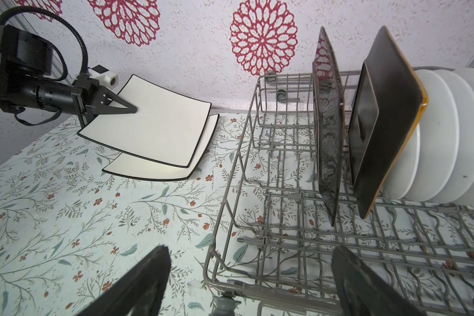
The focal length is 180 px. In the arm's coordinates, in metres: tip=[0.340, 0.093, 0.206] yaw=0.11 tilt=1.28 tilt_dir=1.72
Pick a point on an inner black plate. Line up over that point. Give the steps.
Inner black plate: at (328, 90)
Where the gripper would land: (269, 310)
Gap right in the picture ≈ 0.079 m
Gap up in the picture ≈ 0.129 m
Picture right, in the arm's axes = (cos(yaw), sin(yaw)) = (cos(0.11), sin(0.11)) = (0.994, 0.110)
Picture up, in the arm's axes = (-sin(yaw), cos(yaw)) = (-0.110, 0.994)
Move = gap right × picture right + gap up × picture up = 0.079 × (0.994, 0.110) + 0.129 × (-0.110, 0.994) = (0.064, 0.137) m
New position = tip + move = (0.340, 0.093) + (0.064, 0.137) = (0.404, 0.230) m
Distance to move = √(0.064² + 0.137²) = 0.151 m
Lined up before the move (within 0.02 m)? 0.151 ≥ 0.02, so no
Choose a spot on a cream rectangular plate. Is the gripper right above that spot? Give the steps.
Cream rectangular plate: at (157, 134)
Where the gripper would land: (269, 310)
Gap right in the picture ≈ -0.240 m
Gap up in the picture ≈ 0.311 m
Picture right, in the arm's axes = (cos(yaw), sin(yaw)) = (cos(0.11), sin(0.11)) = (0.994, 0.110)
Picture up, in the arm's axes = (-sin(yaw), cos(yaw)) = (-0.110, 0.994)
Move = gap right × picture right + gap up × picture up = -0.240 × (0.994, 0.110) + 0.311 × (-0.110, 0.994) = (-0.273, 0.283) m
New position = tip + move = (0.340, 0.093) + (-0.273, 0.283) = (0.067, 0.376) m
Distance to move = √((-0.273)² + 0.283²) = 0.393 m
Lined up (within 0.02 m)? 0.393 ≥ 0.02, so no
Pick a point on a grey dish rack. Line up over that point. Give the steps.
Grey dish rack: at (434, 249)
Where the gripper would land: (269, 310)
Gap right in the picture ≈ 0.231 m
Gap up in the picture ≈ 0.056 m
Picture right, in the arm's axes = (cos(yaw), sin(yaw)) = (cos(0.11), sin(0.11)) = (0.994, 0.110)
Picture up, in the arm's axes = (-sin(yaw), cos(yaw)) = (-0.110, 0.994)
Move = gap right × picture right + gap up × picture up = 0.231 × (0.994, 0.110) + 0.056 × (-0.110, 0.994) = (0.223, 0.081) m
New position = tip + move = (0.340, 0.093) + (0.223, 0.081) = (0.563, 0.174) m
Distance to move = √(0.223² + 0.081²) = 0.237 m
Lined up before the move (within 0.02 m)? 0.237 ≥ 0.02, so no
